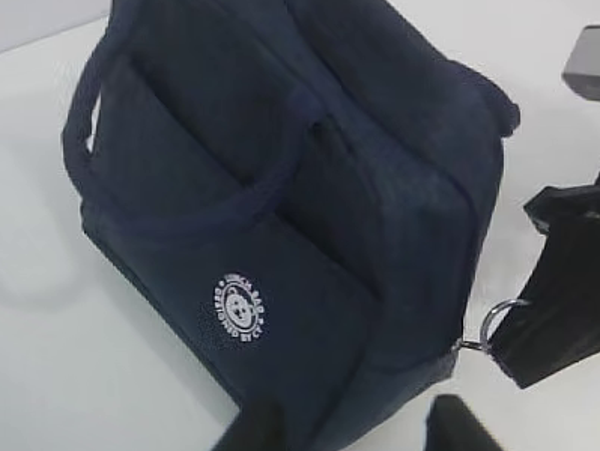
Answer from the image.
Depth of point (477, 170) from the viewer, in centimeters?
31.8 cm
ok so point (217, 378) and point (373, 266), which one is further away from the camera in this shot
Point (217, 378)
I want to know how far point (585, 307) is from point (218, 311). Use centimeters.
17.8 cm
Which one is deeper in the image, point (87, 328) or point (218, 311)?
Point (87, 328)
